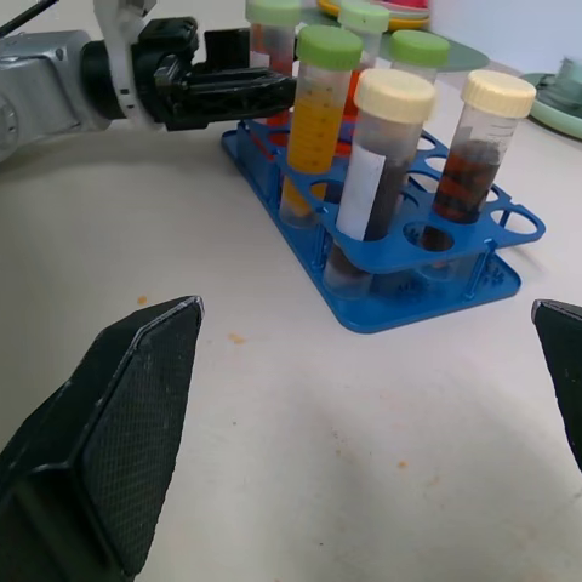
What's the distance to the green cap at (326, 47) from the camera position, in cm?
24.4
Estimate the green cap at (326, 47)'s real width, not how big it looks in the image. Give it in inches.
1.3
